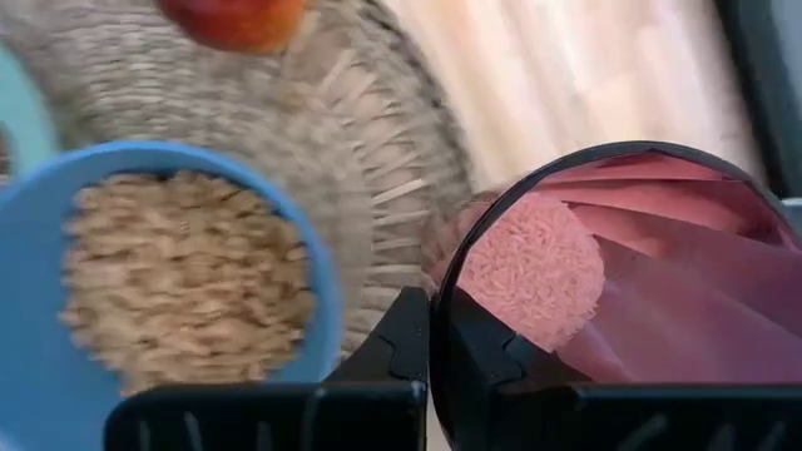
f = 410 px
[request] Estimate the camera's range to the red apple. (in cm) Digits only.
[reply] 17
[request] Estimate the camera's range to the teal plate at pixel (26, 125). (in cm) Digits only.
[reply] 20
[request] The red apple: lateral and vertical shift needed to align the TCP in cm? Digits only. Use signs: + is right and up.
[reply] (-8, +8)
[request] up or down in the cam view to aim at the teal plate
[reply] up
